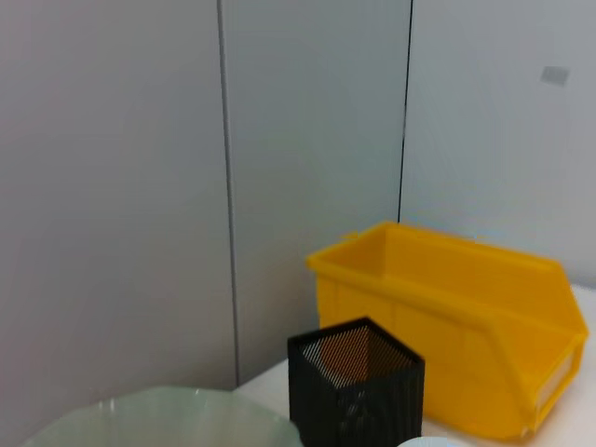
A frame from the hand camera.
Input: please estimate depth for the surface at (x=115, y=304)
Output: Maybe 0.458 metres.
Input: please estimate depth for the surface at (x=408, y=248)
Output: Maybe 0.608 metres.
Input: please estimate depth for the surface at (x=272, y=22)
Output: Maybe 0.543 metres.
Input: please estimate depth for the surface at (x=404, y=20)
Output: Maybe 0.789 metres.
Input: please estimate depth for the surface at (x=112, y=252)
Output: Maybe 0.445 metres.
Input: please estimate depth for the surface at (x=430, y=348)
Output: Maybe 0.471 metres.
